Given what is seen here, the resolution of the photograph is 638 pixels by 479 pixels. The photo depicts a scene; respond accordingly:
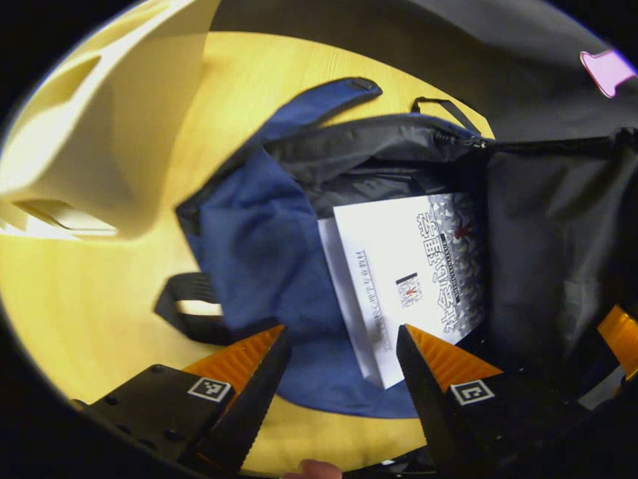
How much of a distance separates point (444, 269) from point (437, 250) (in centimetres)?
2.0

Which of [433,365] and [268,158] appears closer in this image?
[433,365]

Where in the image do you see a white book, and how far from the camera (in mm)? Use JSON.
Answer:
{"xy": [397, 270], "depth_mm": 154}

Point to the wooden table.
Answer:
(101, 314)

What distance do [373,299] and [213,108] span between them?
0.841ft

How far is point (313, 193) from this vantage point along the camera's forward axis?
6.94 inches

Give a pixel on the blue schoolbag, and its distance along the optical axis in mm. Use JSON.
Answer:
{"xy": [256, 247], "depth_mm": 159}

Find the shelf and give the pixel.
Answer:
(123, 114)

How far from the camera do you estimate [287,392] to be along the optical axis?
0.520ft

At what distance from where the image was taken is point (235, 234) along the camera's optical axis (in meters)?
0.15

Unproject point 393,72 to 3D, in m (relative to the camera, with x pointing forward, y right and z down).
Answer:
(0.303, 0.119, -0.342)

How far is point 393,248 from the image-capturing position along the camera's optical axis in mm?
154

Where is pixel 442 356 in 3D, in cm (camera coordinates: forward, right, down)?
(9.3, 6.0, 6.8)

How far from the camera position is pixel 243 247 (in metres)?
0.16

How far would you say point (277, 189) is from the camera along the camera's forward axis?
0.516 ft

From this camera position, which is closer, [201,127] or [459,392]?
[459,392]

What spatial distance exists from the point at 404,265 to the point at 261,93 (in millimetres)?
255

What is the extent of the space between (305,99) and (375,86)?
0.12m

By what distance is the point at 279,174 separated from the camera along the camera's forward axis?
0.504 feet

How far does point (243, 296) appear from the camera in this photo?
156 mm
